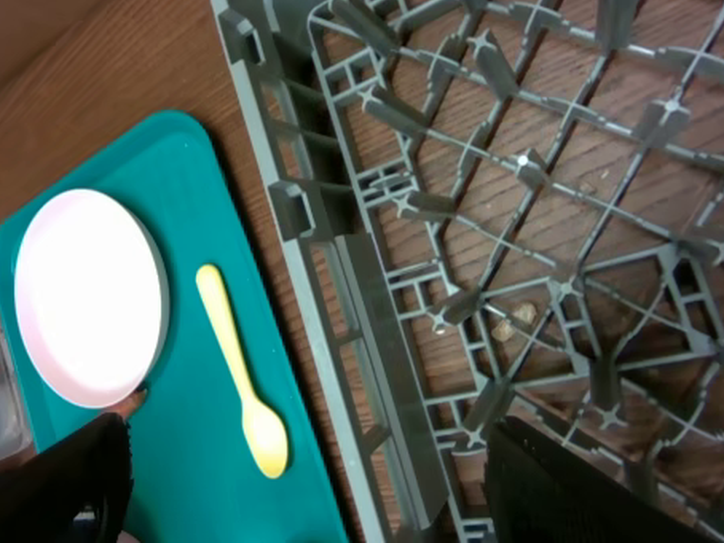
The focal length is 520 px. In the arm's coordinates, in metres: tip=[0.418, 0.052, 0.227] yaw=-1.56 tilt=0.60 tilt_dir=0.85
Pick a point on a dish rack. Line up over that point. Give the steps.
Dish rack: pixel (490, 102)
Going straight down, the gripper lands at: (475, 312)
Error right in the image ≈ -0.002 m
Error up in the image ≈ 0.114 m
Image right, in the arm's axes = (cos(yaw), sin(yaw)) = (cos(-1.56), sin(-1.56)) = (0.011, -1.000)
Image up, in the arm's axes = (-sin(yaw), cos(yaw)) = (1.000, 0.011)
Move = error right × image right + error up × image up = -0.002 × (0.011, -1.000) + 0.114 × (1.000, 0.011) = (0.114, 0.003) m
Goal = tip + move = (0.418, 0.052) + (0.114, 0.003) = (0.532, 0.055) m
Length of the move = √(0.114² + 0.003²) = 0.114 m
Lined up to begin with (within 0.02 m)? 0.114 ≥ 0.02, so no
